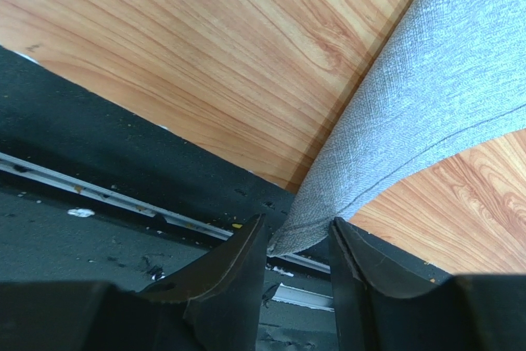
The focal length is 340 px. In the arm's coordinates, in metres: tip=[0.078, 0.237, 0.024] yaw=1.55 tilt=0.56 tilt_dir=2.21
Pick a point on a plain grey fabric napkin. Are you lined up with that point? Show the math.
Plain grey fabric napkin: pixel (488, 63)
Where the gripper would land: (277, 199)
Offset right in the image ≈ 0.115 m
Offset up in the image ≈ 0.056 m
Image right, in the arm's axes = (cos(yaw), sin(yaw)) = (cos(1.55), sin(1.55)) = (0.021, 1.000)
Image up, in the arm's axes = (-sin(yaw), cos(yaw)) = (-1.000, 0.021)
Move = offset right * image right + offset up * image up = 0.115 * (0.021, 1.000) + 0.056 * (-1.000, 0.021) = (-0.054, 0.116) m
New position = tip + move = (0.078, 0.237) + (-0.054, 0.116) = (0.024, 0.353) m
Length of the move = sqrt((-0.054)^2 + 0.116^2) = 0.128 m
Lined up (within 0.02 m)? 0.128 >= 0.02, so no
